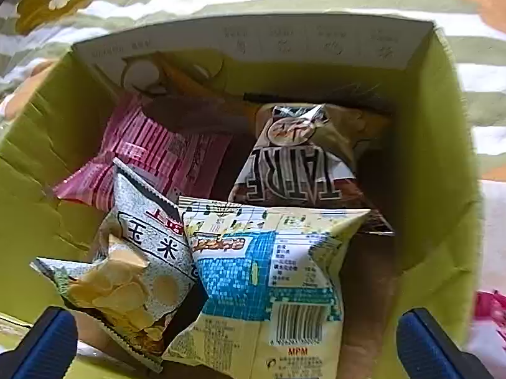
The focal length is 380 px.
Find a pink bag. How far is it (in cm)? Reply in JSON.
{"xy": [175, 164], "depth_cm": 28.9}
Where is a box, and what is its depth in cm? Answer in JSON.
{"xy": [383, 63], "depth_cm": 23.0}
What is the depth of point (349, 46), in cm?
23.2
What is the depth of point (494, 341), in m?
0.17
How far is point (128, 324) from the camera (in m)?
0.23
